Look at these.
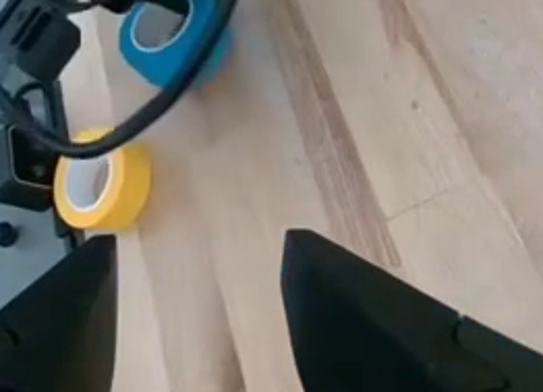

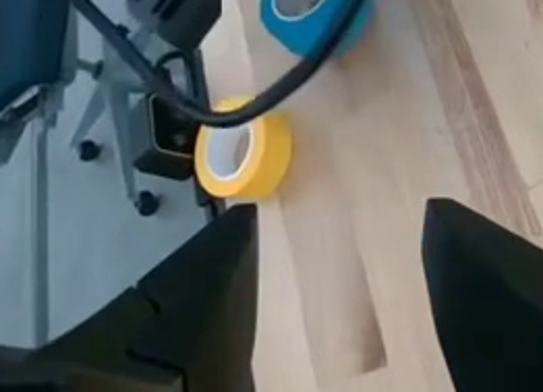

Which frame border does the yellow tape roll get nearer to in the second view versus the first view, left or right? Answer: right
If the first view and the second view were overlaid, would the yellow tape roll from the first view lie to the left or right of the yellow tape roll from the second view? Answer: left
